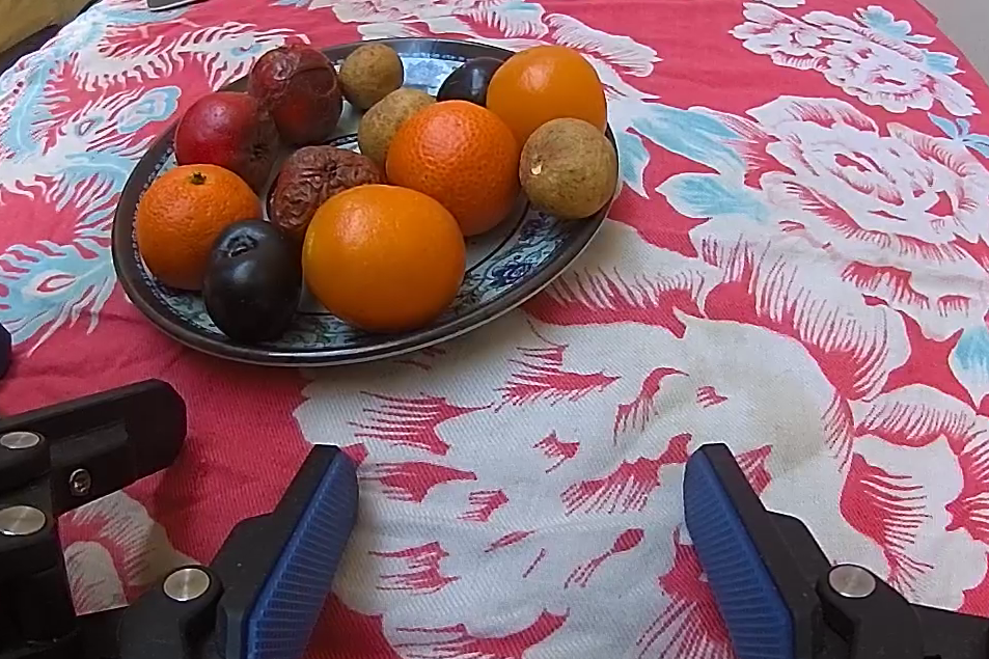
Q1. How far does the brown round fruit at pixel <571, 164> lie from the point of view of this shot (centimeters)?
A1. About 14.1 centimeters

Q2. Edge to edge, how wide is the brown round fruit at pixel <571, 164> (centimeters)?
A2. About 2.3 centimeters

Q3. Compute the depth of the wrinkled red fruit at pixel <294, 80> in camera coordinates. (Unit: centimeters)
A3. About 17.9 centimeters

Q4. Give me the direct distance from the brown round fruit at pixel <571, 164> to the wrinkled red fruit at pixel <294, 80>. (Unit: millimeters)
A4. About 97 millimeters

